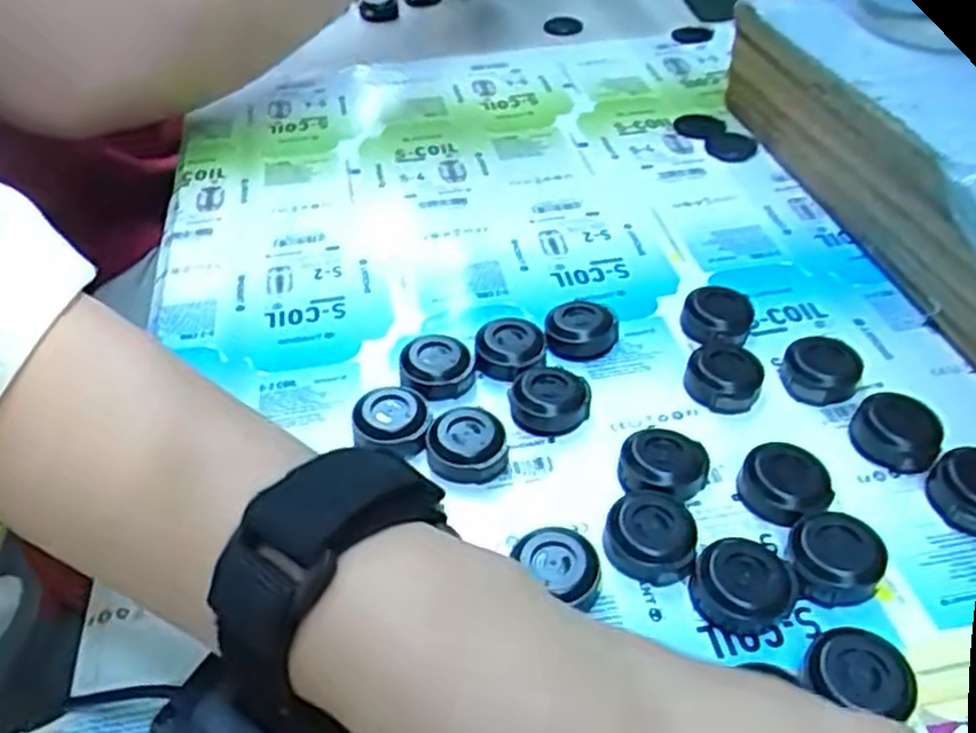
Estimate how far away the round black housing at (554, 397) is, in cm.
32.8
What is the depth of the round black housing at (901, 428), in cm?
30.6
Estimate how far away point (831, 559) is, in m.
0.261
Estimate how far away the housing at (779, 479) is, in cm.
29.3
